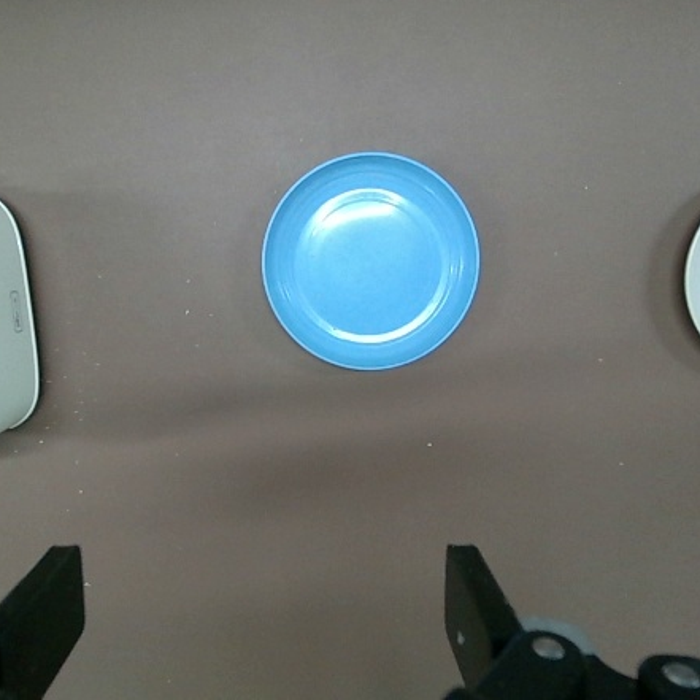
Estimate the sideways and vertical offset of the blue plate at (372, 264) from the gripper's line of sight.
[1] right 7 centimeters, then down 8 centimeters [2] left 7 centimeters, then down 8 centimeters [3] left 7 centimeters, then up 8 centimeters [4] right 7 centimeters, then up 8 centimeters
4
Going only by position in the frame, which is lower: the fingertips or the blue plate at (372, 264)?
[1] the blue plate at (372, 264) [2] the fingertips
2
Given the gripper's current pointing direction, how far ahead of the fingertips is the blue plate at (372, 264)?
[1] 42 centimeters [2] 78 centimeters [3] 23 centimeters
1
